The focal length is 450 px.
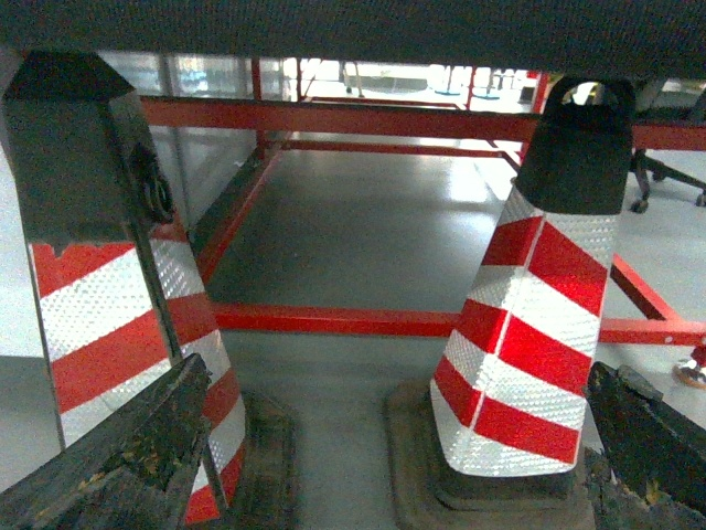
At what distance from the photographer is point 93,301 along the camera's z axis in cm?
44.8

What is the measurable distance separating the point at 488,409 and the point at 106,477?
24.33 inches

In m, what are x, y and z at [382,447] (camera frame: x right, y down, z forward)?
(0.034, 0.316, 0.817)

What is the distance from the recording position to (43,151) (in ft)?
1.279

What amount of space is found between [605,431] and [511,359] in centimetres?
52.3

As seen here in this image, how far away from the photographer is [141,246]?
1.428 ft

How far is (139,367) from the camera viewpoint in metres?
0.480

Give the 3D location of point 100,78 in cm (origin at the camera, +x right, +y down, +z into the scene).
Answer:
(-23.4, -17.6, 39.4)

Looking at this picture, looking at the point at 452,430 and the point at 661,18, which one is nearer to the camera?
the point at 661,18

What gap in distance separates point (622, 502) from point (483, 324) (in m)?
0.547

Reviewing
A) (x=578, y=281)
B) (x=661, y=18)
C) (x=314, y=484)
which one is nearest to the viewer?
(x=661, y=18)

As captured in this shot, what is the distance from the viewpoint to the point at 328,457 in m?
0.793

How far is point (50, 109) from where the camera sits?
377mm

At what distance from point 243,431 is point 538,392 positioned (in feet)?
1.466

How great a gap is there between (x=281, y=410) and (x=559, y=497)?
1.589ft

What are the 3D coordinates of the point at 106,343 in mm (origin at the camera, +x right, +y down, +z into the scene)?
(-270, 72, 466)

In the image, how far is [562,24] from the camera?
125 millimetres

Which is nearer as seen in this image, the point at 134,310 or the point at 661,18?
the point at 661,18

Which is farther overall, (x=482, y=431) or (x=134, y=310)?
(x=482, y=431)

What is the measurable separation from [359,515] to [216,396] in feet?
1.034

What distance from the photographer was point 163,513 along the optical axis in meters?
0.080

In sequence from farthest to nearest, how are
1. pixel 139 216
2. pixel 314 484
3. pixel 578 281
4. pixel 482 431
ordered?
pixel 314 484
pixel 482 431
pixel 578 281
pixel 139 216

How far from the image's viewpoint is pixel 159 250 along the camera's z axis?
460mm
